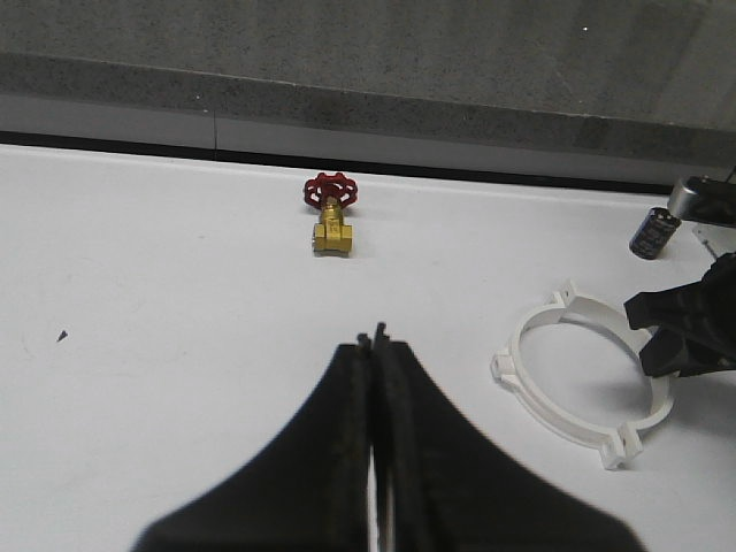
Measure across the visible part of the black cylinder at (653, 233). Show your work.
Actual size ≈ 2.9 cm
Edges: (640, 225), (666, 242)
Apparent size = √((666 − 640)² + (242 − 225)²) = 31 px
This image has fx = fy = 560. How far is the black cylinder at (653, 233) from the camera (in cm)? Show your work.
Depth = focal length × actual size / apparent size = 560 × 2.9 / 31 = 52.4 cm
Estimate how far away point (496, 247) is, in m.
0.556
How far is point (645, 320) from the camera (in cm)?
38.2
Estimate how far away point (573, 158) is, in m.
0.630
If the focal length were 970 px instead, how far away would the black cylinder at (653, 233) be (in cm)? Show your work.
Depth = focal length × actual size / apparent size = 970 × 2.9 / 31 = 90.7 cm
